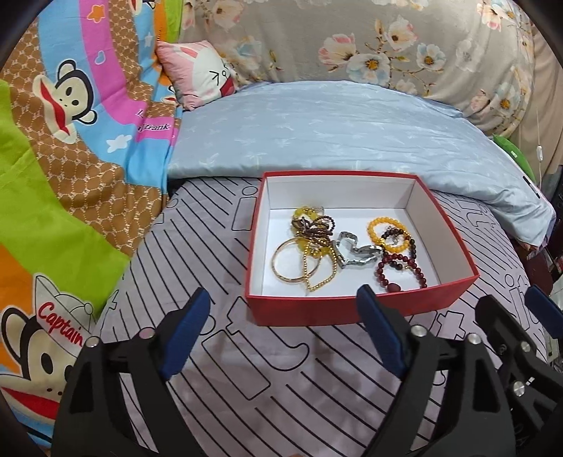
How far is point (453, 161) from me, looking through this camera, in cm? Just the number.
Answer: 38.7
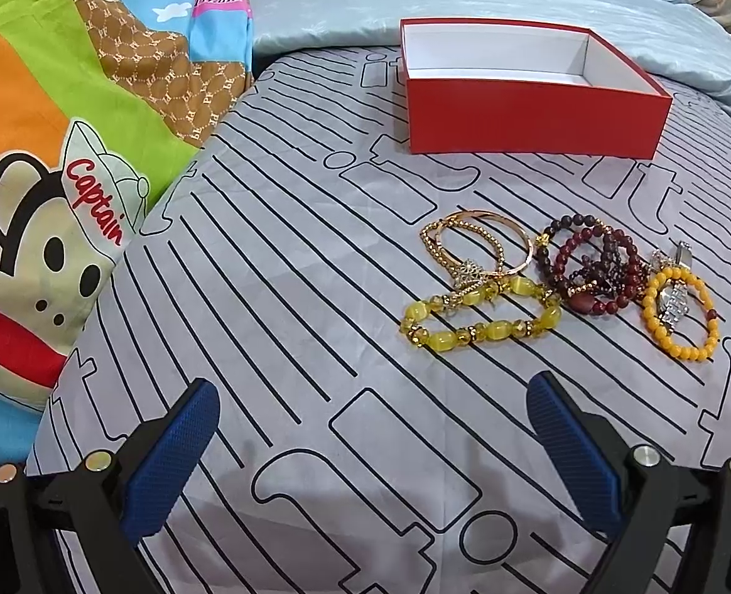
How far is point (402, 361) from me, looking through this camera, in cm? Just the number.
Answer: 19.7
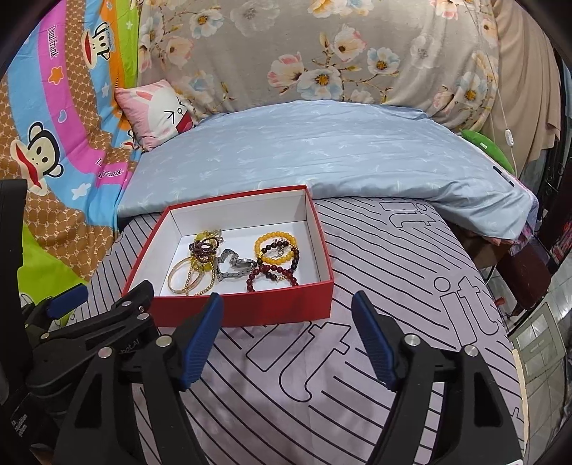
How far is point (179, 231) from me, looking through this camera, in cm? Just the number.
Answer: 35.9
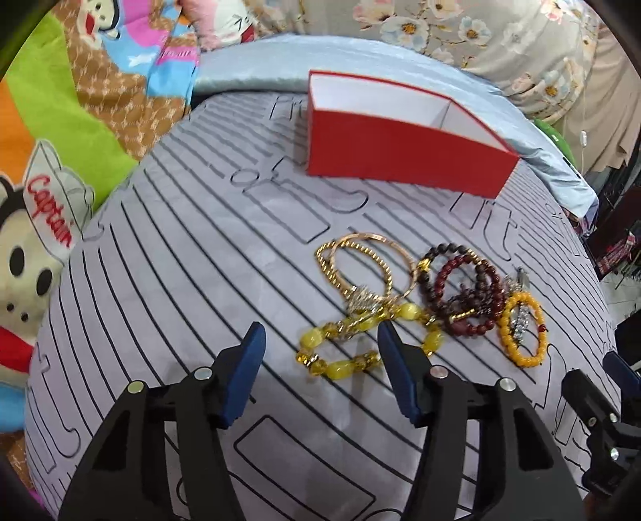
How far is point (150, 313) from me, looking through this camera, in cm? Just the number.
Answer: 12.8
